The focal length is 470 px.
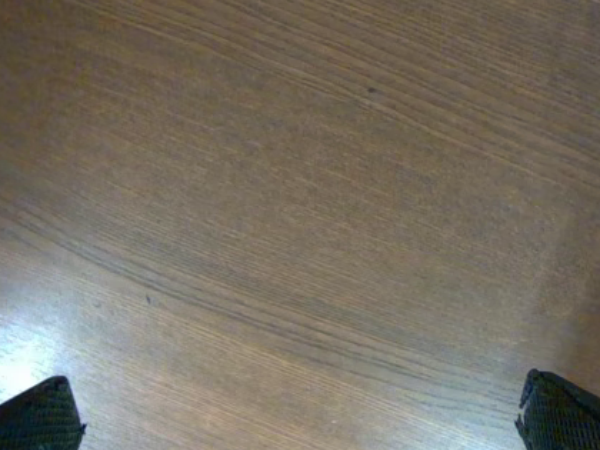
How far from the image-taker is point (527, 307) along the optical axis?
0.986 ft

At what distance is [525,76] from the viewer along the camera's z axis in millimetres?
281

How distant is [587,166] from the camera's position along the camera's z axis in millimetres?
285

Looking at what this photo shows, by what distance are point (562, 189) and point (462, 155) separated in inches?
2.61

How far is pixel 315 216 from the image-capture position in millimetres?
306

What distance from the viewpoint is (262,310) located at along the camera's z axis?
319 mm

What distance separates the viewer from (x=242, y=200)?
310 mm

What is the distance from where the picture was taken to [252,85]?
0.30m

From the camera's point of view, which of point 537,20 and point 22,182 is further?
point 22,182

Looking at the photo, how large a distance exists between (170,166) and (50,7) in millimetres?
128

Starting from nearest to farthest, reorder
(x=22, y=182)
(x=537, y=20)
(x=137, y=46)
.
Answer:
(x=537, y=20)
(x=137, y=46)
(x=22, y=182)

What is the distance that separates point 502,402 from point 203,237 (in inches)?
9.16

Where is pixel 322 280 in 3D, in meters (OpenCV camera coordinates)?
(0.015, 0.038, 0.312)

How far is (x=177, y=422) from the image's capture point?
13.32 inches

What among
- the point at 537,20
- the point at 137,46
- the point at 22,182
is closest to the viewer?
the point at 537,20

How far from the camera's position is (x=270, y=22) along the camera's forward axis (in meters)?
0.29

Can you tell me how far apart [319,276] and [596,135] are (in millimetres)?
194

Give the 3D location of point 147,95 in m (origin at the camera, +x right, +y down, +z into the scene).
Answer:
(-0.099, -0.085, 0.306)

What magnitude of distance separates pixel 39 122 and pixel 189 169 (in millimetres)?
108

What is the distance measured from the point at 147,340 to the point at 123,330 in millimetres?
19

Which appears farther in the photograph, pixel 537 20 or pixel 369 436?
pixel 369 436

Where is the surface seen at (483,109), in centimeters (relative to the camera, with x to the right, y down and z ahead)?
(11.4, -7.2, 28.6)

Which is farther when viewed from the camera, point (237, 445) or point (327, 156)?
point (237, 445)
